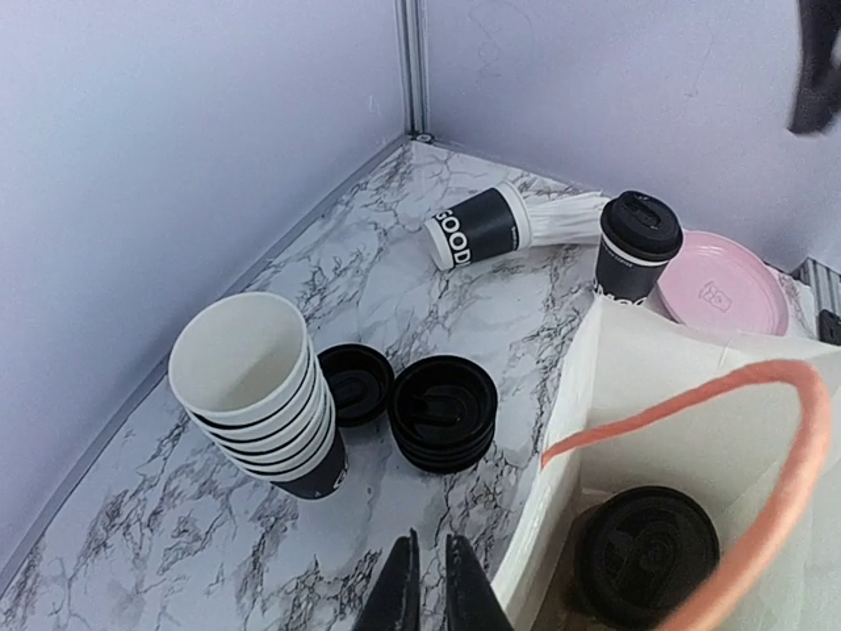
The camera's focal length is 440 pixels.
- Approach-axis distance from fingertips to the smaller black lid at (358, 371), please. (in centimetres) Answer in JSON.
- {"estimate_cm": 32}
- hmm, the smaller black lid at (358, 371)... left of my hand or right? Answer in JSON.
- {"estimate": "left"}
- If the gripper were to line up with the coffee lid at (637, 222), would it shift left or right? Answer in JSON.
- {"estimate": "right"}
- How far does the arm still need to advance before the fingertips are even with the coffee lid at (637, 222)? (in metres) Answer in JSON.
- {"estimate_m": 0.33}
